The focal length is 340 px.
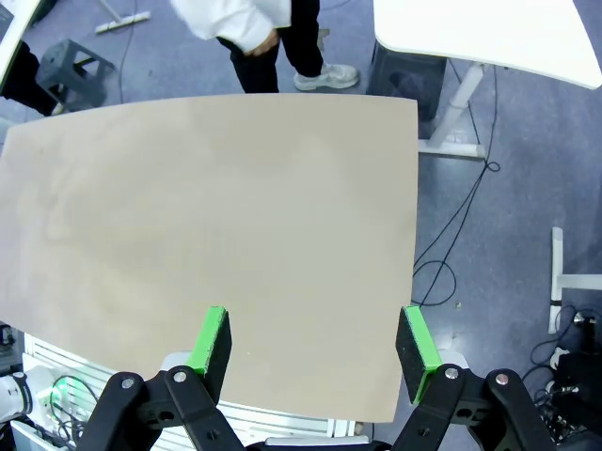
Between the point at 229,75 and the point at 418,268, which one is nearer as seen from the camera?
the point at 418,268

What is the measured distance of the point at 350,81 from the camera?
58.80 inches

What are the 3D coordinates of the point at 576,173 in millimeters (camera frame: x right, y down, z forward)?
(1405, -304, 1330)

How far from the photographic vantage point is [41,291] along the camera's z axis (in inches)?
26.29

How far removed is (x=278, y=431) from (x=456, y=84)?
65.58 inches

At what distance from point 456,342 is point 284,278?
3.656ft

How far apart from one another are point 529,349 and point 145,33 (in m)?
2.854

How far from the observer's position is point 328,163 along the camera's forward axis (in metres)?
0.602

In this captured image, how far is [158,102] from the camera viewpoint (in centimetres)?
67.5

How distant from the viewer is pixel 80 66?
5.641 feet

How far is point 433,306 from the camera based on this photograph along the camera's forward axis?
4.528 ft

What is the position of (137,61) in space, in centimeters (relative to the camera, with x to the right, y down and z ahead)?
(-103.9, -107.7, 178.5)

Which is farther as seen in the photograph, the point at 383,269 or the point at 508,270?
the point at 508,270

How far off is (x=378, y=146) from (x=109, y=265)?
59.4 centimetres

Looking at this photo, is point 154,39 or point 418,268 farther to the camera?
point 154,39

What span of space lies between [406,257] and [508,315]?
44.07 inches

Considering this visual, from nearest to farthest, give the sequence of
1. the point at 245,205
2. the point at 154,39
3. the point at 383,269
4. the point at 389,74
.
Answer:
the point at 383,269
the point at 245,205
the point at 389,74
the point at 154,39

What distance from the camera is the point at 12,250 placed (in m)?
0.700

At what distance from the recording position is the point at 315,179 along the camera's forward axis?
602mm

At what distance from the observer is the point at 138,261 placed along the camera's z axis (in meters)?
0.633

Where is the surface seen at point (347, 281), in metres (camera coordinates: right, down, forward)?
(0.076, 0.083, 0.571)

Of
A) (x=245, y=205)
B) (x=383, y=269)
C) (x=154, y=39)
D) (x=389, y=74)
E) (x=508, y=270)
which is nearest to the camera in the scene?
(x=383, y=269)

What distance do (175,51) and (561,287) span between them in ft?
7.931
